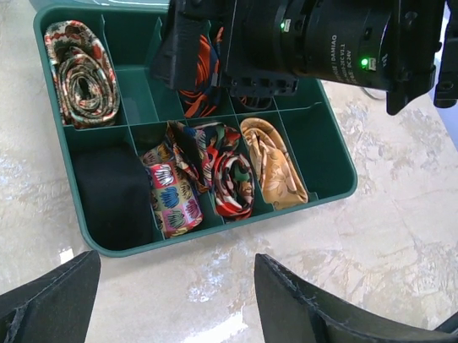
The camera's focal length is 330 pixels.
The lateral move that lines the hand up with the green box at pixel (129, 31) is 58 mm left.
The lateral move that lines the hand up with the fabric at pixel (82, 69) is 100 mm left.
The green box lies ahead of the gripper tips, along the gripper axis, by 286 mm.
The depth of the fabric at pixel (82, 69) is 323 mm.
